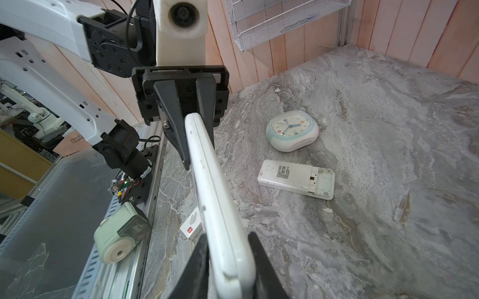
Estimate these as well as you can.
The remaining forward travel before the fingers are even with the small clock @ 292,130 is 27.1 centimeters.
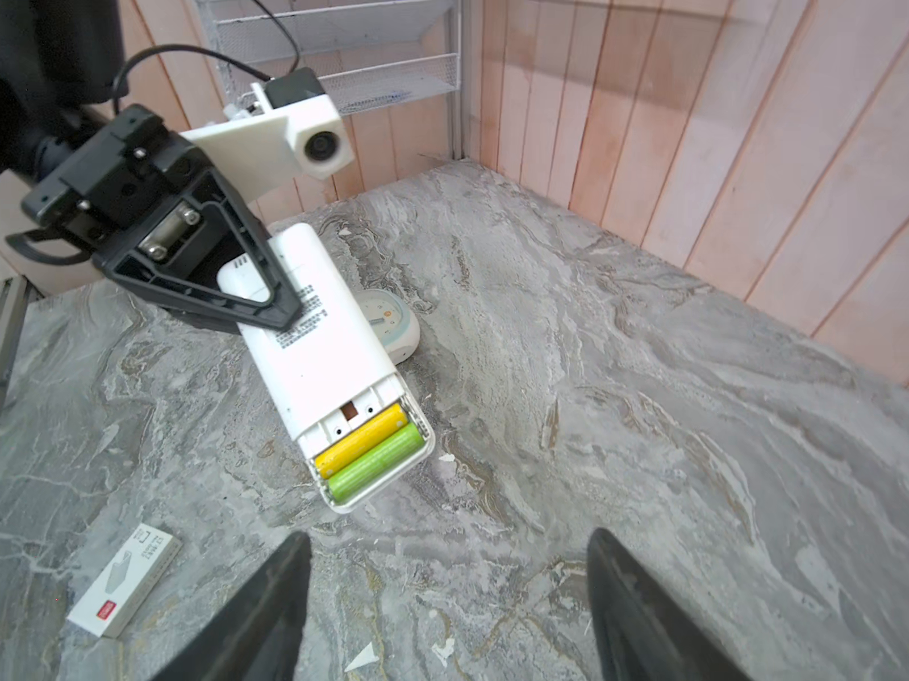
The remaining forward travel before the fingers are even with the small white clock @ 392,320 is 29.4 centimeters.
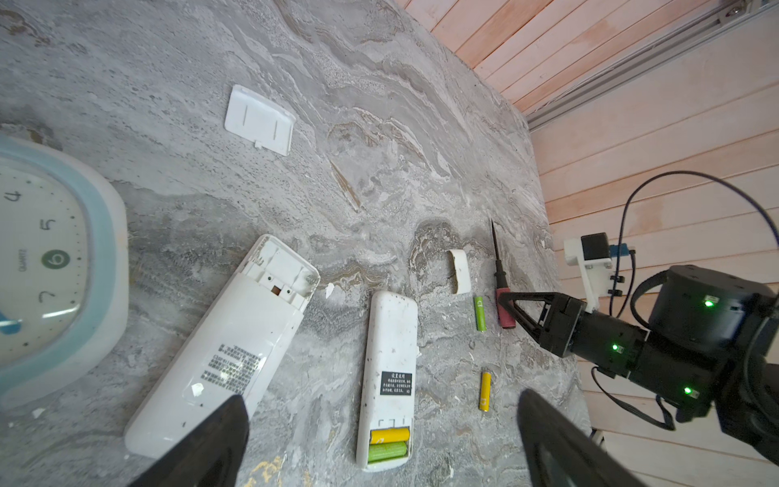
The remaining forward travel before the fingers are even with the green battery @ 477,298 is 24.1 centimeters.
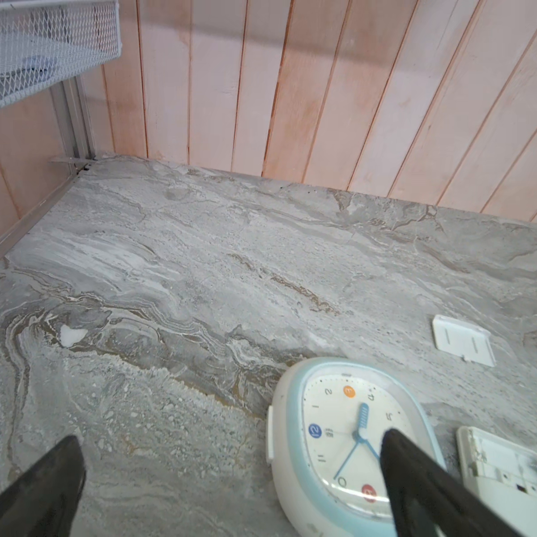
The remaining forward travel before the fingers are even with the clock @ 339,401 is 7.5 centimeters.
